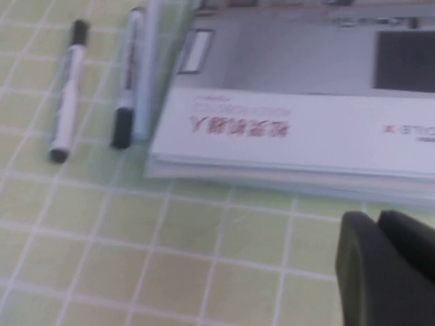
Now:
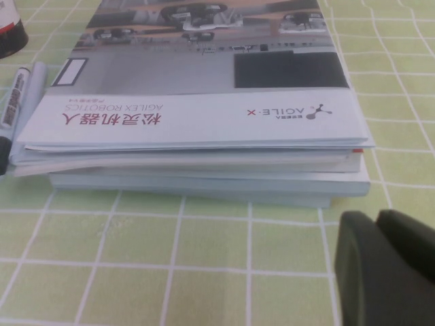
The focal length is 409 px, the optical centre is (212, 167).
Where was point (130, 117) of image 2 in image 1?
[258, 124]
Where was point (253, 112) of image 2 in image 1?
[392, 129]
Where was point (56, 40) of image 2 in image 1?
out of view
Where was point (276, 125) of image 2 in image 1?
[415, 150]
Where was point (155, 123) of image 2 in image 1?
[283, 136]
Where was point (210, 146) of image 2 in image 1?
[340, 171]
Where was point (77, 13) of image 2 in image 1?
out of view
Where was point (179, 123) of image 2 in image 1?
[306, 137]
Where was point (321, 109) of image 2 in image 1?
out of view
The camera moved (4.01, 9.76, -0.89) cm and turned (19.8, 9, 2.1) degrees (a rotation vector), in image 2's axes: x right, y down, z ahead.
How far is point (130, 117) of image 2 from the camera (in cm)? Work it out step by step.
Same point in image 1: (258, 124)
Lens distortion: small
Without the rotation = (258, 124) rotated by (-19.8, -9, -2.1) degrees = (194, 267)
Disparity in y = 267 - 117 = 150 px
Pixels from centre = 267 - 167 = 100 px
Depth = (focal length * move down - pixels from centre * move ahead) / disparity = (409 * 9.76 - 100 * (-0.89)) / 150 = (3991.84 - (-89)) / 150 = 4080.84 / 150 = 27.2 cm
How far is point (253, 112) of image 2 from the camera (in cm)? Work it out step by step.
Same point in image 1: (392, 129)
Lens distortion: small
Without the rotation = (392, 129) rotated by (-19.8, -9, -2.1) degrees = (324, 266)
Disparity in y = 266 - 112 = 154 px
Pixels from centre = 266 - 167 = 99 px
Depth = (focal length * move down - pixels from centre * move ahead) / disparity = (409 * 9.76 - 99 * (-0.89)) / 154 = (3991.84 - (-88.11)) / 154 = 4079.95 / 154 = 26.5 cm
